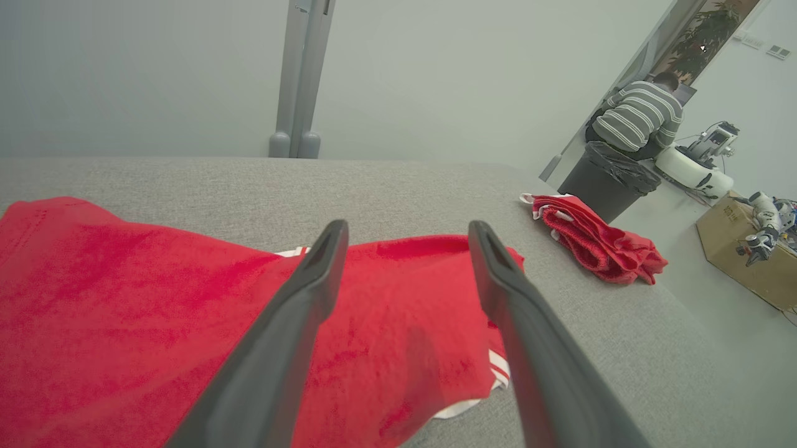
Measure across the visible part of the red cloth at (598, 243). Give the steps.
Actual size ≈ 20.2 cm
Endpoints: (521, 198), (653, 275)
Size in pixels = sqrt((653 - 521)^2 + (275 - 198)^2) = 153 px
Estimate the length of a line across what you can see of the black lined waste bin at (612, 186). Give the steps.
Actual size ≈ 23.9 cm
Endpoints: (577, 164), (635, 200)
Size in pixels = sqrt((635 - 577)^2 + (200 - 164)^2) = 68 px
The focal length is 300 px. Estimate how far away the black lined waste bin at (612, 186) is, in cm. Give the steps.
Depth = focal length * actual size / size in pixels = 300 * 23.9 / 68 = 105.4 cm
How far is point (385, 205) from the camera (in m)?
0.33
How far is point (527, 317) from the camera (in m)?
0.07
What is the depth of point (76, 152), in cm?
46.1
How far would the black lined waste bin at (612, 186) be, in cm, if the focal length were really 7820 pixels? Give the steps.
Depth = focal length * actual size / size in pixels = 7820 * 23.9 / 68 = 2748.5 cm
